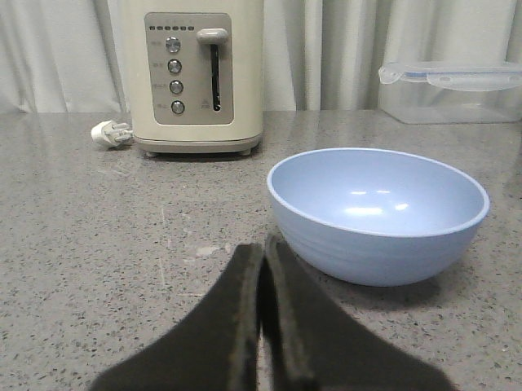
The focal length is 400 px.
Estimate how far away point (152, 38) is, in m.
0.392
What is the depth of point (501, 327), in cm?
21.7
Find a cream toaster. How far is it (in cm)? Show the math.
Location: (194, 75)
Opposite edges: (129, 77), (262, 77)
Size in pixels = 262 - 129 = 133 px
Physical size ≈ 13.8 cm
Depth = focal length × physical size / size in pixels = 400 × 13.8 / 133 = 41.5 cm
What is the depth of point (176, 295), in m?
0.240
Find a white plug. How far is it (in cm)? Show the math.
Location: (110, 133)
Opposite edges: (111, 120), (111, 147)
Size in pixels = 147 - 120 = 27 px
Physical size ≈ 3.3 cm
Depth = focal length × physical size / size in pixels = 400 × 3.3 / 27 = 48.9 cm
